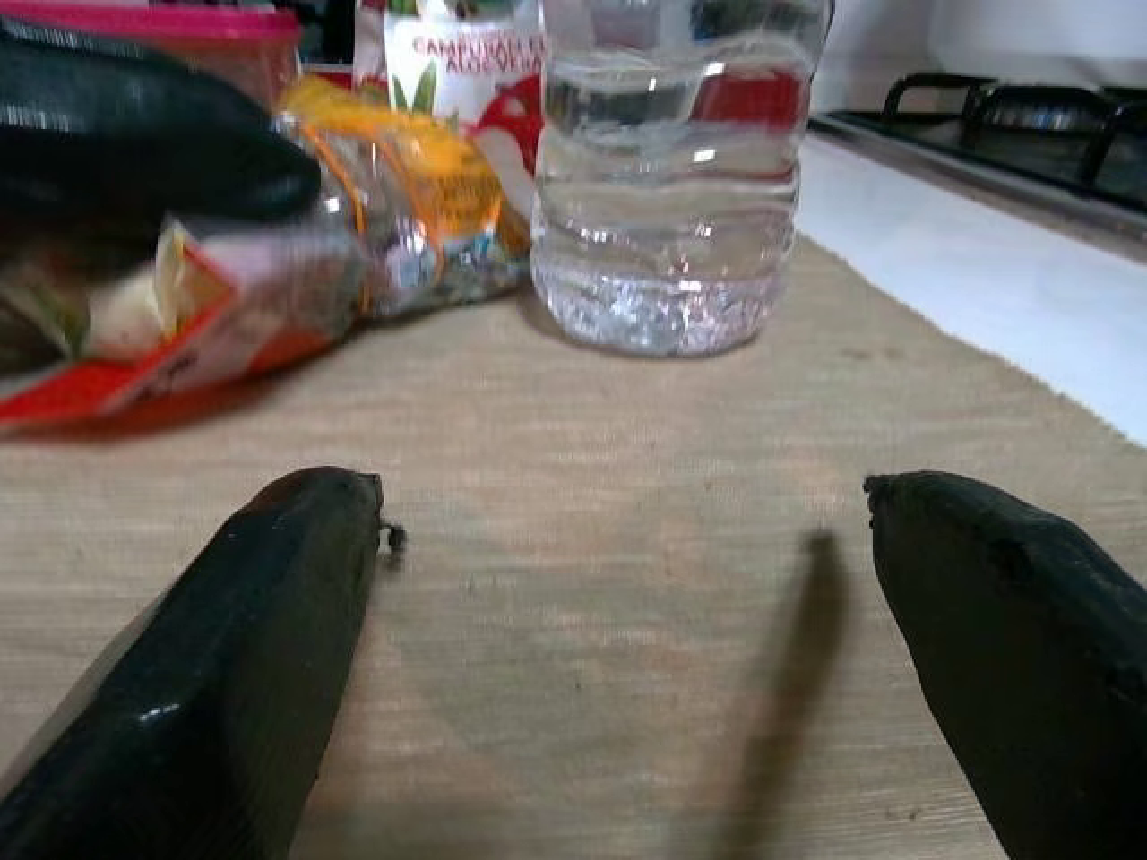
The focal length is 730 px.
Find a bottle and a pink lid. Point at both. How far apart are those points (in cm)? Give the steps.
Bottle: at (674, 103), depth: about 15.2 cm
Pink lid: at (260, 27), depth: about 24.0 cm
Offset across the image: about 14.1 cm
Depth offset = 24.0 - 15.2 = 8.8 cm
Distance = sqrt(offset across the image^2 + depth offset^2) = sqrt(14.1^2 + 8.8^2) = 16.6 cm
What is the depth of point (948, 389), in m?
0.163
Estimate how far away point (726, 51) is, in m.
0.149
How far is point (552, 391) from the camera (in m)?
0.158
